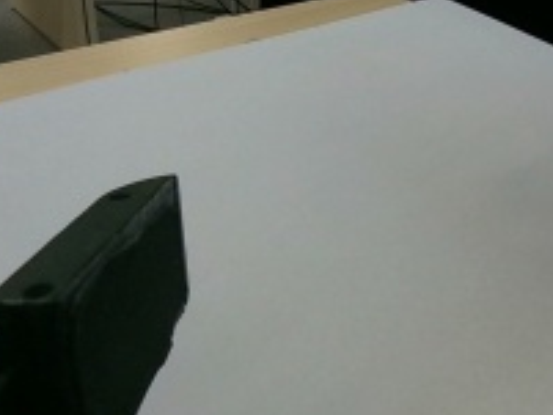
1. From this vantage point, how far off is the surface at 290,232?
0.356 m
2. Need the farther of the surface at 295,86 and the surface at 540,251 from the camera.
The surface at 295,86
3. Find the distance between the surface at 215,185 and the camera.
0.387 m
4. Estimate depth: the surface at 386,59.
0.551 m
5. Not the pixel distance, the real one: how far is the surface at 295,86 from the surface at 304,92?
0.010 m
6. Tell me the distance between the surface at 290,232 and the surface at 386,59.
0.266 m
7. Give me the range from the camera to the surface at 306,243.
0.348 m
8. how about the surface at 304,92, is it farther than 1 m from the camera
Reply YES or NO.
NO
